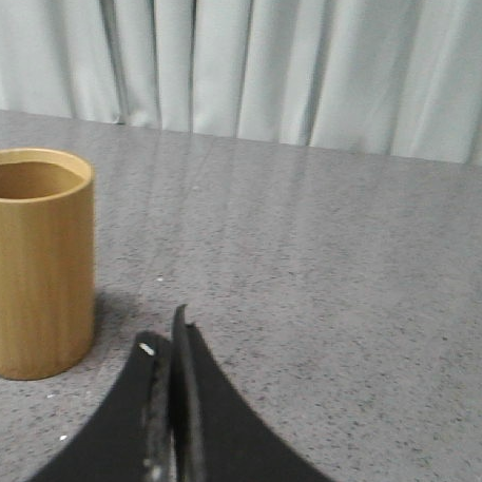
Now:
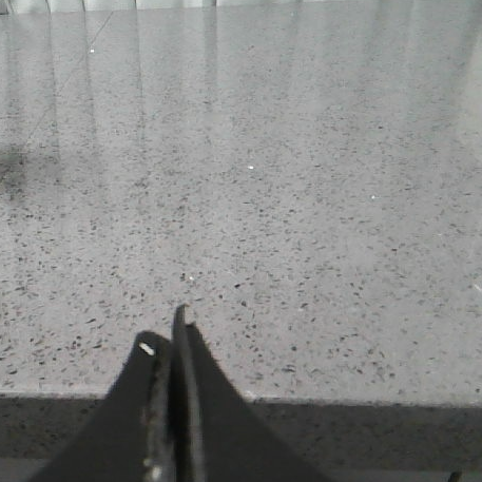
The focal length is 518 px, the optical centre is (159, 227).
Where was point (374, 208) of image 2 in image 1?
[429, 439]
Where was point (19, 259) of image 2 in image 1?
hidden
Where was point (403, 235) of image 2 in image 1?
[449, 476]
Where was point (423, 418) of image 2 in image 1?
out of view
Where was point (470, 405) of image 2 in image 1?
out of view
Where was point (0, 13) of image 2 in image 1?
[119, 122]
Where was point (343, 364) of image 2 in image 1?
out of view
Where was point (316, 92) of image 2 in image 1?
[393, 281]
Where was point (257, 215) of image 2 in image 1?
[327, 424]
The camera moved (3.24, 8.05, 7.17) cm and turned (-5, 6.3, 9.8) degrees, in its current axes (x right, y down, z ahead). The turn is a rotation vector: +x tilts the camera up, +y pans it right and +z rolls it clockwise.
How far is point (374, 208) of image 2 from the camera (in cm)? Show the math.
Match in image 1: (429, 439)
Lens distortion: small
With the camera's turn undone = (429, 439) rotated by (5, -6.3, -9.8) degrees = (380, 339)
Parallax in y = 339 - 208 = 131 px
Pixels from centre = 339 - 227 = 112 px
Depth = (focal length × move down - pixels from centre × move ahead) / parallax = (518 × 8.05 - 112 × 7.17) / 131 = (4169.9 - 803.04) / 131 = 3366.86 / 131 = 25.7 cm
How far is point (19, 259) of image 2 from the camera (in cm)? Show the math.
Match in image 1: hidden, so can't triangulate
Depth ≈ 24.3 cm
